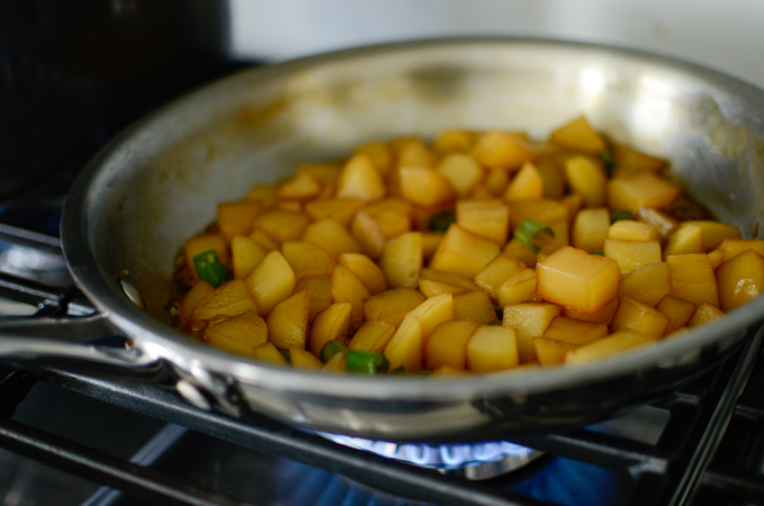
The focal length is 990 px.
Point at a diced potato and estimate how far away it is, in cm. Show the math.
Pixel: (609, 346)
Opposite edges: (565, 359), (655, 336)
Apparent size = sqrt((655 - 565)^2 + (359 - 336)^2) = 93 px
Actual size: about 3.0 cm
Depth = focal length * actual size / apparent size = 990 * 3.0 / 93 = 31.9 cm
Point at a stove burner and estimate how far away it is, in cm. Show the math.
Pixel: (449, 455)
Opposite edges: (321, 433), (539, 455)
Apparent size = sqrt((539 - 321)^2 + (455 - 433)^2) = 219 px
Actual size: about 7.6 cm
Depth = focal length * actual size / apparent size = 990 * 7.6 / 219 = 34.4 cm
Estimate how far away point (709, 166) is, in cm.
43.6
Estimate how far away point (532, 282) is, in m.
0.37
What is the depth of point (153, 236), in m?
0.42
